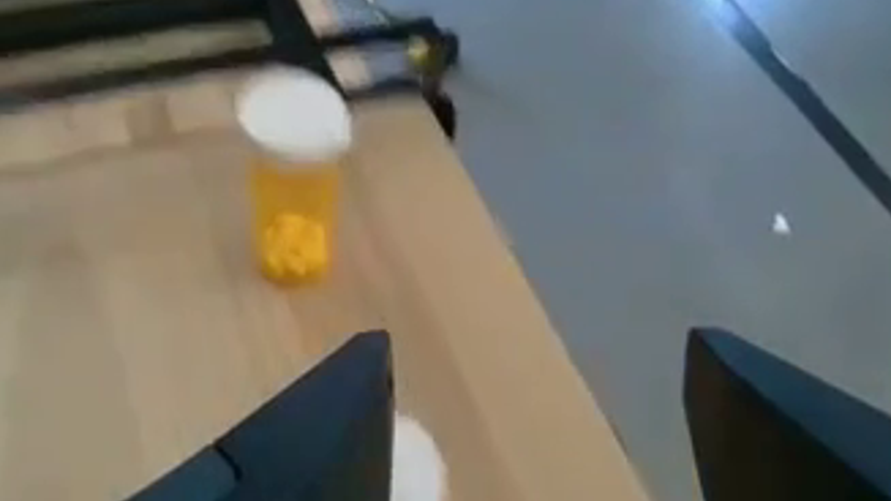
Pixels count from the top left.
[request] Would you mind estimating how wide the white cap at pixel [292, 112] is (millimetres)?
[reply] Best guess: 26 millimetres.
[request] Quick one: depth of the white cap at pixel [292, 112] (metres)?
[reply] That's 0.212 metres.
